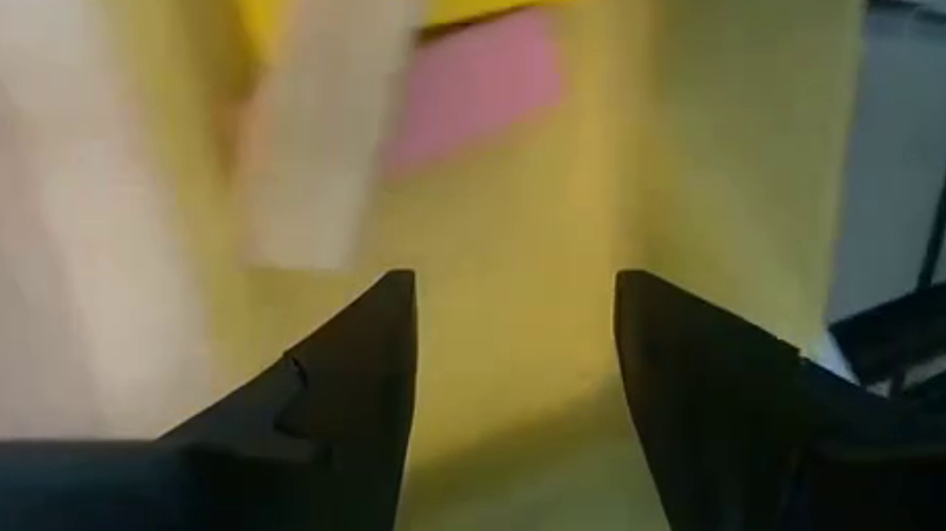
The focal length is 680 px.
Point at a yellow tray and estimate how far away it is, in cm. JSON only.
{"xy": [674, 178], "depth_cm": 18.7}
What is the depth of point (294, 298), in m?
0.17
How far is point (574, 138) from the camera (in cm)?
18.8
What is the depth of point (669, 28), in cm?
17.9
